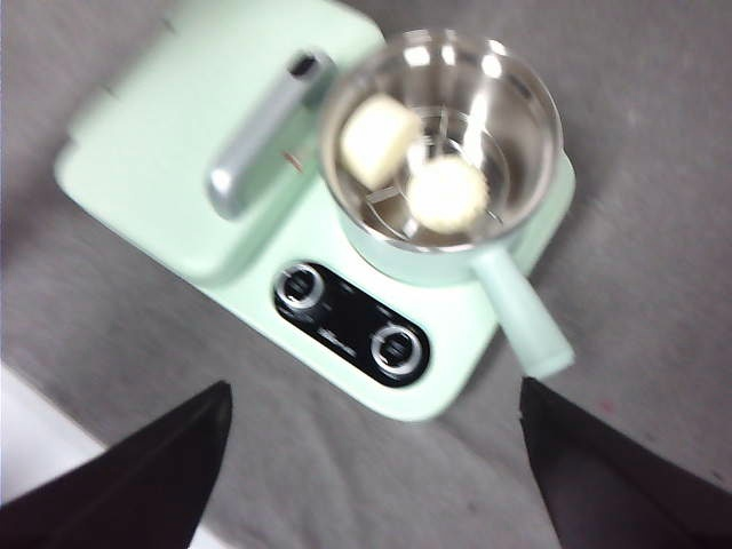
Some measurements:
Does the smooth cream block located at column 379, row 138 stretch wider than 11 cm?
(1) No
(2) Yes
1
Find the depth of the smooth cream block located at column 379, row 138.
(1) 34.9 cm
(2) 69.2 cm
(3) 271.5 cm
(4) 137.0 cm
1
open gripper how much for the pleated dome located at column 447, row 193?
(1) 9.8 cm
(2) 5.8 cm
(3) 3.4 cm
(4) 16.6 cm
2
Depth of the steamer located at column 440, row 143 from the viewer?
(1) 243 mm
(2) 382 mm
2
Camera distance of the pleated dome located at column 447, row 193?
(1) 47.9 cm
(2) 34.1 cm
2
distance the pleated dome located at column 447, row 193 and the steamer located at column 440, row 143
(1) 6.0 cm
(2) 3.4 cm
1
